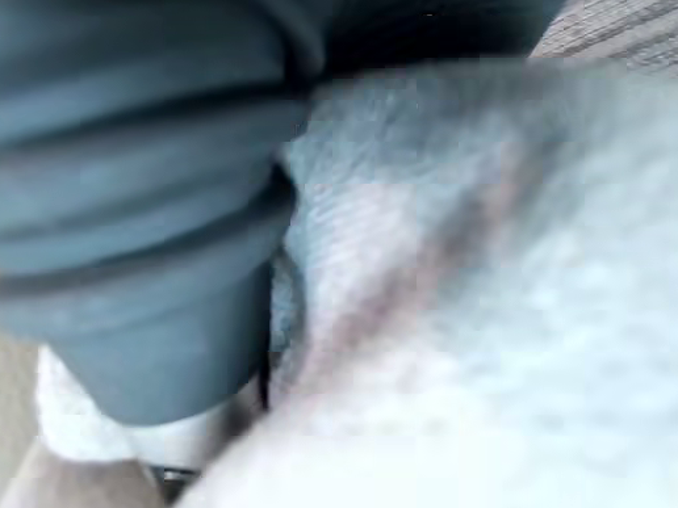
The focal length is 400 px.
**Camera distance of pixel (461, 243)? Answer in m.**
about 0.047 meters

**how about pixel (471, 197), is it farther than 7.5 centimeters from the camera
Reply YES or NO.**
NO

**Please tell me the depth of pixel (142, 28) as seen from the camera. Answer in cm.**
about 3.3 centimeters

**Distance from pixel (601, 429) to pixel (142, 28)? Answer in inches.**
about 2.0 inches

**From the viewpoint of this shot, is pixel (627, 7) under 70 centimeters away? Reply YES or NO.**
YES

